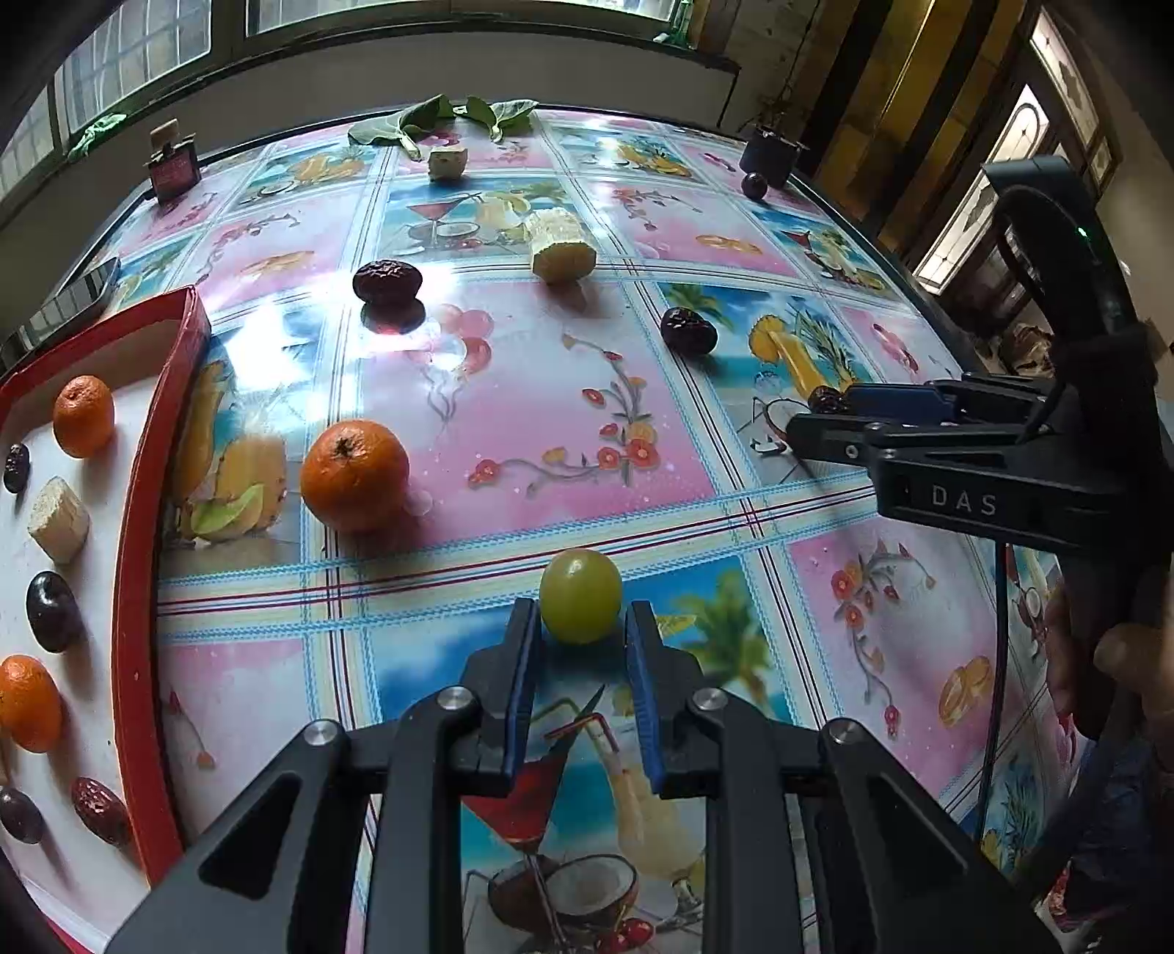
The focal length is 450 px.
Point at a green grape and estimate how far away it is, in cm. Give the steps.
Position in the image: (580, 596)
Edge pixels: (581, 549), (581, 645)
Apparent size = 645 − 549 = 96 px
True size ≈ 2.6 cm
Distance = focal length × true size / apparent size = 450 × 2.6 / 96 = 12.2 cm
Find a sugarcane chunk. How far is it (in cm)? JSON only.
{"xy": [562, 254], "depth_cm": 18.1}
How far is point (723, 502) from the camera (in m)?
0.159
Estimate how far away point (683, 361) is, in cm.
19.1
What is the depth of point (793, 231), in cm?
31.1
